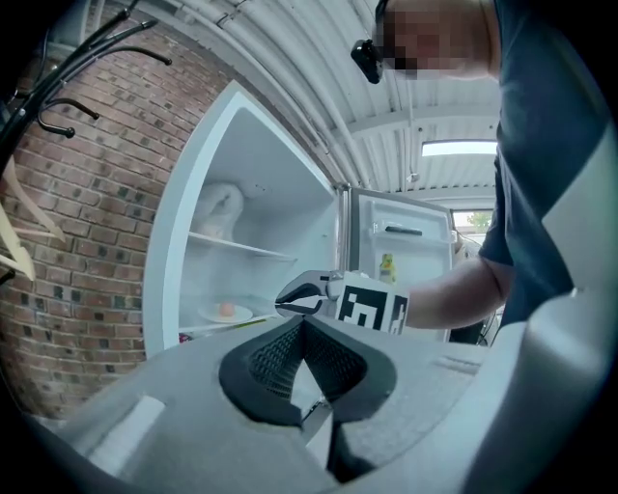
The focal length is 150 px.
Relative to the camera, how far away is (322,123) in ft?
4.195

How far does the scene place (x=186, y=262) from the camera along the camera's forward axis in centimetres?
45.0

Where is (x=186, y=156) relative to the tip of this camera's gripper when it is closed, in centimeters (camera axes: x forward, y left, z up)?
(2.1, 15.7, 16.2)

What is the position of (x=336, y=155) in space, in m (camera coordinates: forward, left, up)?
(1.753, -0.371, 1.202)

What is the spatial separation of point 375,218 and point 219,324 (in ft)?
1.808

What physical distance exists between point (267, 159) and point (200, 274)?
495 millimetres

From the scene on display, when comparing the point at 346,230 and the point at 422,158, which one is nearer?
the point at 346,230

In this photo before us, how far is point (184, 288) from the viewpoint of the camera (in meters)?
0.434

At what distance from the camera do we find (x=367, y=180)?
7.257ft

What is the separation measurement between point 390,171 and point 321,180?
107.59 inches

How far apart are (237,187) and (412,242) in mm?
622

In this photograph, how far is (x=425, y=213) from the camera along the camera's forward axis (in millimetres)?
482

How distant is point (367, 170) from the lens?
95.85 inches

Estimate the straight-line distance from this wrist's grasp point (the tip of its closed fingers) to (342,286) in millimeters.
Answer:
69

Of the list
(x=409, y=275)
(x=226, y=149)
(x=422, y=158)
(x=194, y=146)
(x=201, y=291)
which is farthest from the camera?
(x=422, y=158)

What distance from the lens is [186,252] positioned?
0.451m

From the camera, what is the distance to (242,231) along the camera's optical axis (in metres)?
0.652

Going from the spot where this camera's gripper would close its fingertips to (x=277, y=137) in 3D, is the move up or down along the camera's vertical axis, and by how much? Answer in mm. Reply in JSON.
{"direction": "up", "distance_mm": 286}

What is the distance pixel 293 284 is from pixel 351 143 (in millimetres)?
1860

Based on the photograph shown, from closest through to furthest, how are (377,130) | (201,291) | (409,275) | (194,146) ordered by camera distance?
(194,146), (409,275), (201,291), (377,130)

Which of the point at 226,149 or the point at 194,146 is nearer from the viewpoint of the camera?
the point at 194,146

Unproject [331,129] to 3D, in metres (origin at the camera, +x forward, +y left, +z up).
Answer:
(1.522, -0.285, 1.443)

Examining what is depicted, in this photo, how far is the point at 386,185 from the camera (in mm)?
2836

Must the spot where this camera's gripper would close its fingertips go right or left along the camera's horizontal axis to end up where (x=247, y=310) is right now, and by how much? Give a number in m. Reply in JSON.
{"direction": "left", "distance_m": 0.206}

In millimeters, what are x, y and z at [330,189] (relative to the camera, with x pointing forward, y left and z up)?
(498, -78, 200)

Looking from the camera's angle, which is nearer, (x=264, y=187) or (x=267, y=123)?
(x=267, y=123)

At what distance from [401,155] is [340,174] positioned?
110.2 centimetres
